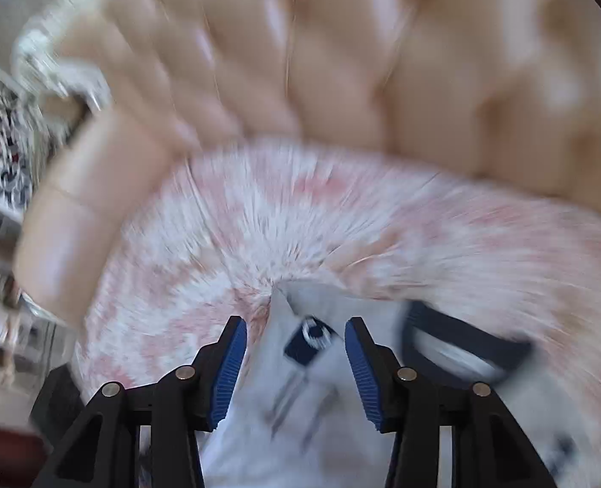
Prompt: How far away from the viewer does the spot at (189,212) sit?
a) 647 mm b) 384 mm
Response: b

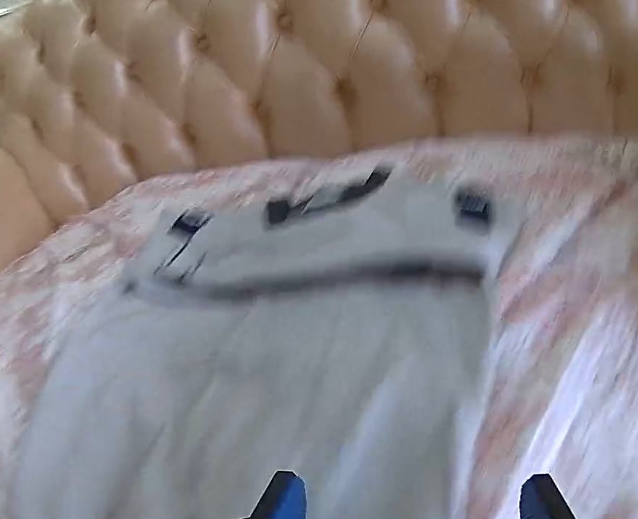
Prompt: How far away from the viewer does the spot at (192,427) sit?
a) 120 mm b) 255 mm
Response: b

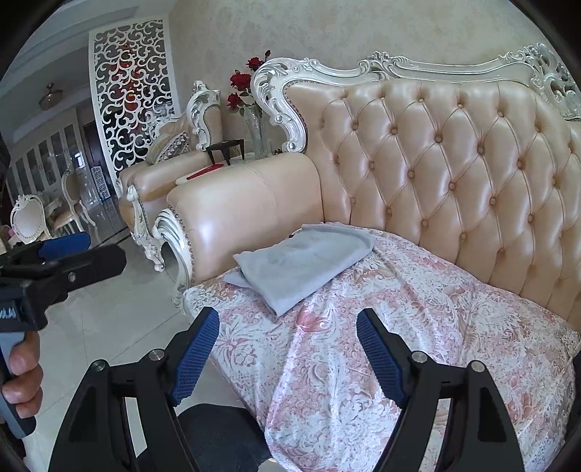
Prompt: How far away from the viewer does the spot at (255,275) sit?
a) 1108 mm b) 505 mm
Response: b

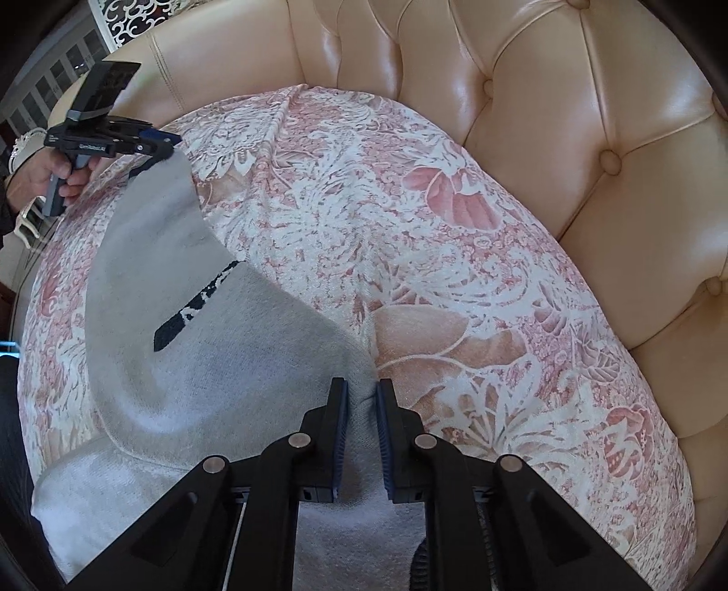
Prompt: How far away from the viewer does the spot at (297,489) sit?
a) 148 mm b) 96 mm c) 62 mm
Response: c

